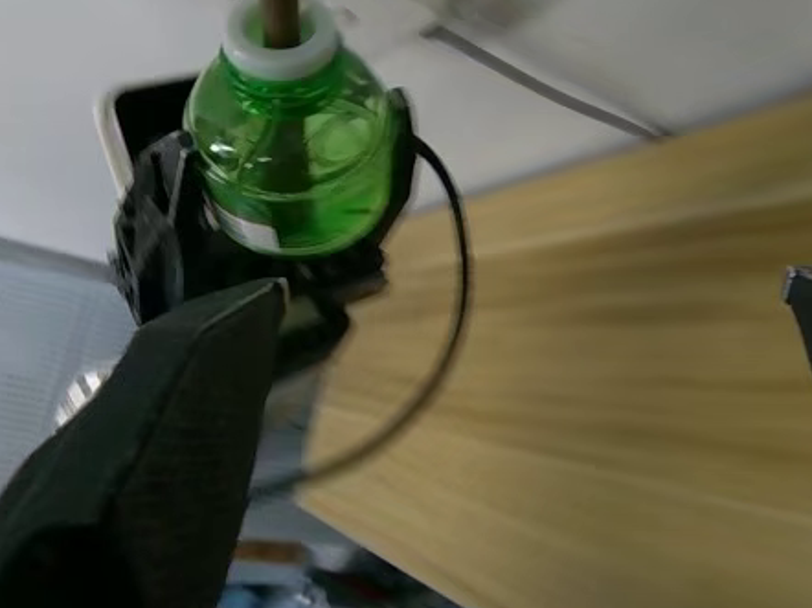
In the real world, how wide is the green liquid bottle @ <291, 127>, in cm? Digits only.
4.3

what depth is the green liquid bottle @ <291, 127> at
I need it in cm. Digits only.
15.2

